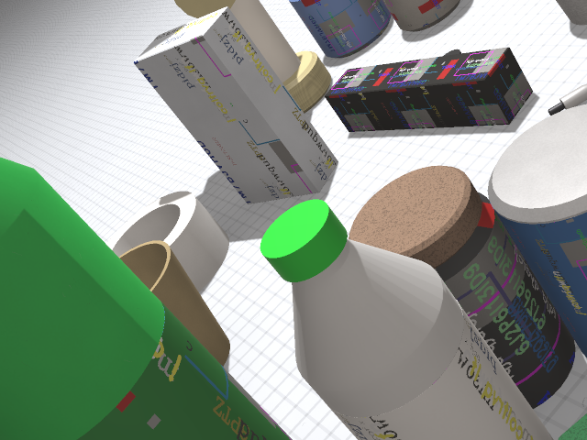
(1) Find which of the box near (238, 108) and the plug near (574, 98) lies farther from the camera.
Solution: The farther one is the box.
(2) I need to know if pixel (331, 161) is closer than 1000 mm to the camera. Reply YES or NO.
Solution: YES
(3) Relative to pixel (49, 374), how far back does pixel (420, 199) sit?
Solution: 70 mm behind.
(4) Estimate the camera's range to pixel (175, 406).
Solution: About 335 mm from the camera.
